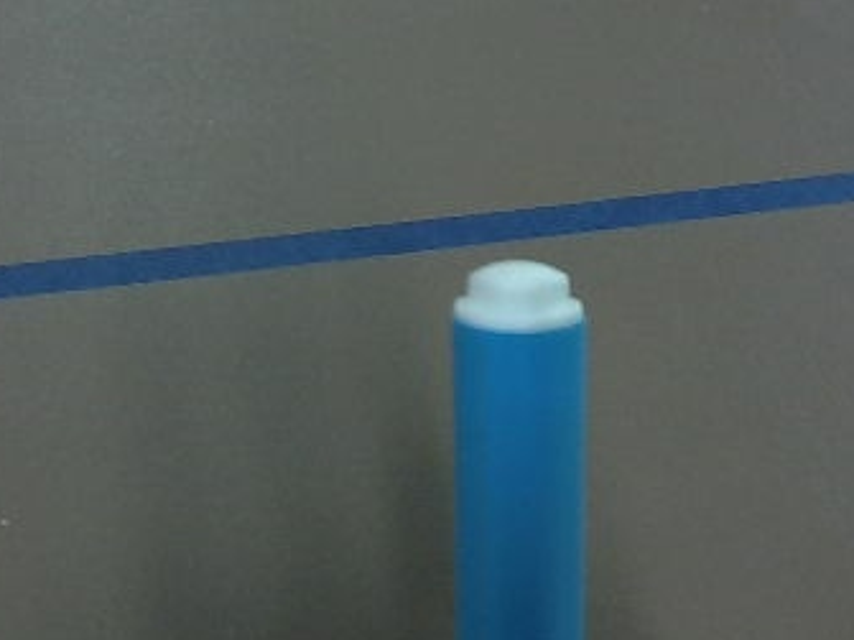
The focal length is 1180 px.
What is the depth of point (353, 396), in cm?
31.0
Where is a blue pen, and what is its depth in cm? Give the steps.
Location: (518, 320)
Endpoints: (457, 527), (582, 527)
Size in pixels = 582 − 457 = 125 px
Actual size ≈ 1.9 cm
Distance = focal length × actual size / size in pixels = 1180 × 1.9 / 125 = 17.9 cm
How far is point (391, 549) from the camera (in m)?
0.289
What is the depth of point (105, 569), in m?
0.280
